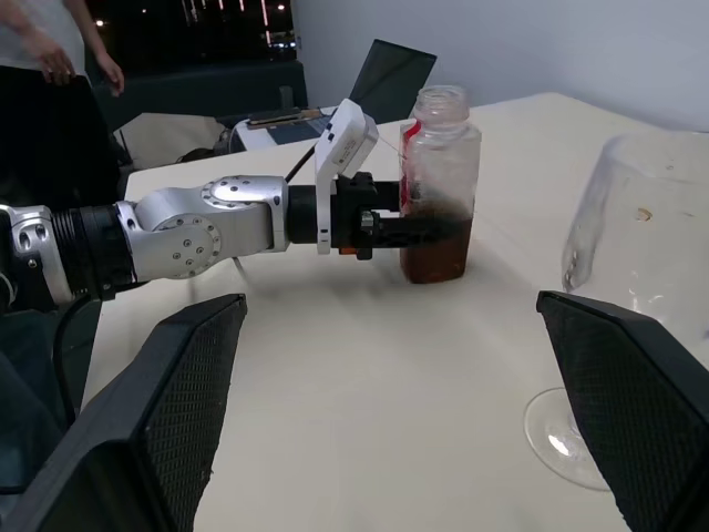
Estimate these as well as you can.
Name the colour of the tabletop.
The tabletop is white or off-white.
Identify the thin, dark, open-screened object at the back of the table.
It is an open laptop.
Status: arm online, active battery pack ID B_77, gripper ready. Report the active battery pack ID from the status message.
B_77
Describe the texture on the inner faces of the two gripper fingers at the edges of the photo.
The inner faces have a fine, grid-like texture.
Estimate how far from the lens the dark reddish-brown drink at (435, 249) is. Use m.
0.377 meters
